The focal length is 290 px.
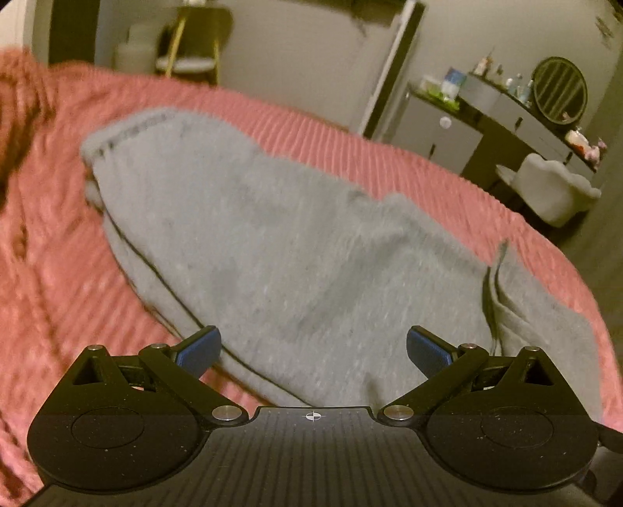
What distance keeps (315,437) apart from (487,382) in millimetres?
64

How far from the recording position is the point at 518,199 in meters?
1.302

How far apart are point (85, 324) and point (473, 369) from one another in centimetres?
23.9

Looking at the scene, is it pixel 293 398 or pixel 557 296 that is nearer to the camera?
pixel 293 398

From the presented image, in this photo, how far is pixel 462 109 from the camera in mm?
1252

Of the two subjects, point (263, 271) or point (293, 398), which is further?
point (263, 271)

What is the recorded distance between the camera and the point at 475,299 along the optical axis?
28.1 centimetres

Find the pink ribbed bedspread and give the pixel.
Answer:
[58, 281]

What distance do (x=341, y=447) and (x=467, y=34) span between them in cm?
186.5

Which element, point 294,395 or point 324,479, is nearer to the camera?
point 324,479

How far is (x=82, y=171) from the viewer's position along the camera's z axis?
10.59 inches

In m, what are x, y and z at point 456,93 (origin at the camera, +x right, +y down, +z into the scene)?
(0.800, -0.921, 1.297)

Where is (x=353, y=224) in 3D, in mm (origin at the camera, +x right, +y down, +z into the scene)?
(40, -34, 289)

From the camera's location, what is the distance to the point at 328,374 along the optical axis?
0.189 metres

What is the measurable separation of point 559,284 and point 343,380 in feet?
1.679

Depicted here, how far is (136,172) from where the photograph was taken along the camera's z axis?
8.80 inches

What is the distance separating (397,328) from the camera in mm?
230

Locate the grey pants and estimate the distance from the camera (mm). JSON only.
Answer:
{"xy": [280, 249], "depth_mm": 252}

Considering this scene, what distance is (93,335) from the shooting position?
6.43 inches
